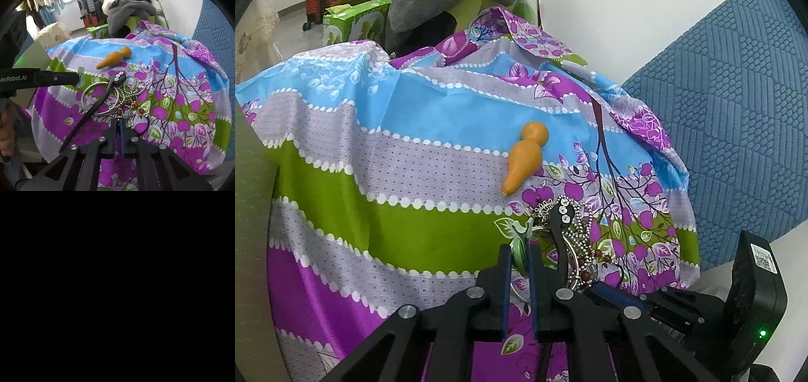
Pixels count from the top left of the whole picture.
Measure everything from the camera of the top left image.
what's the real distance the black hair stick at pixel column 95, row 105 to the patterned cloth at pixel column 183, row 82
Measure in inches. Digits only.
7.1
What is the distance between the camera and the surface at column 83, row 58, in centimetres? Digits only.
20.9
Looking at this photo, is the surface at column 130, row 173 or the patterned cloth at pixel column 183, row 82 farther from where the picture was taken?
patterned cloth at pixel column 183, row 82
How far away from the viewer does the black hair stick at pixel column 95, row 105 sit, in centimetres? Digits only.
13.1
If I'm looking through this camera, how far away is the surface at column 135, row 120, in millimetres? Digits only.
125
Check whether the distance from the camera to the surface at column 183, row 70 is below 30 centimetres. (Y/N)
Y
